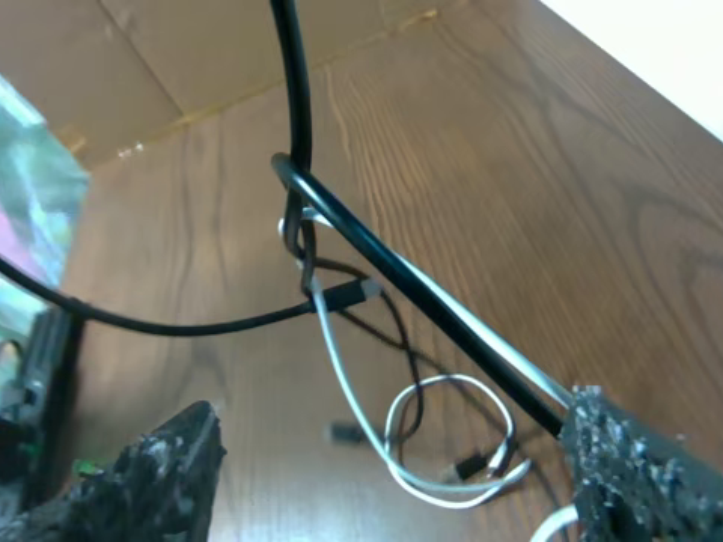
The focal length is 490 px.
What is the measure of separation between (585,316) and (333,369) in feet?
0.746

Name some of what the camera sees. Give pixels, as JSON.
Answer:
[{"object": "taut black strand", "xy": [411, 280]}]

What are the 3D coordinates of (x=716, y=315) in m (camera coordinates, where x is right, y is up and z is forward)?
(0.275, -0.034, 0.365)

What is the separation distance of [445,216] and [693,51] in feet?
0.931

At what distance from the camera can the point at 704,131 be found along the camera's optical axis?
0.474 metres

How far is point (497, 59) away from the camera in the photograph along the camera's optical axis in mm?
672

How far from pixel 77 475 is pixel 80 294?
27.0 centimetres

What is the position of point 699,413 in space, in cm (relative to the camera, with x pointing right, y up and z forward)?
(23.7, -10.0, 33.1)

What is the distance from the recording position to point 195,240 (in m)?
0.656

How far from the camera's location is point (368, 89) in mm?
738

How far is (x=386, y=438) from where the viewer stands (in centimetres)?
40.0

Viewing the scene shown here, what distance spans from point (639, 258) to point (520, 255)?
0.334 feet

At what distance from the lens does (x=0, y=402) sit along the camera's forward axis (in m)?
0.538

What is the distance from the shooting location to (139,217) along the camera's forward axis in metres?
0.738

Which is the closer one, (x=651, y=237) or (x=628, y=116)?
(x=651, y=237)

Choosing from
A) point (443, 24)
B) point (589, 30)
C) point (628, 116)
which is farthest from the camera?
point (443, 24)

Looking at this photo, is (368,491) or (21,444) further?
(21,444)

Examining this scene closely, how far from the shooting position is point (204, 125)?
0.845 meters
